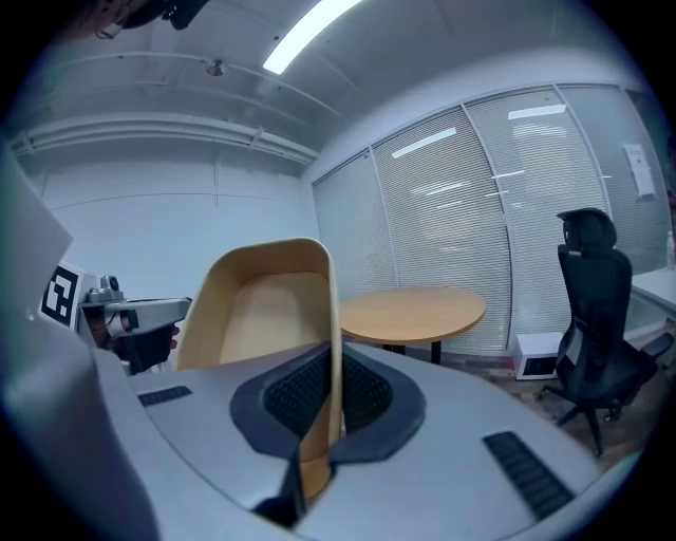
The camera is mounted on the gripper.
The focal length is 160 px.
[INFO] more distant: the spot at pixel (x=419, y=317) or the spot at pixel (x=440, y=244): The spot at pixel (x=440, y=244)
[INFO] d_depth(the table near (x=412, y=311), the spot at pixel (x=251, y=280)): 67.9 centimetres
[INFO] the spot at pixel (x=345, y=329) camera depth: 78.8 centimetres
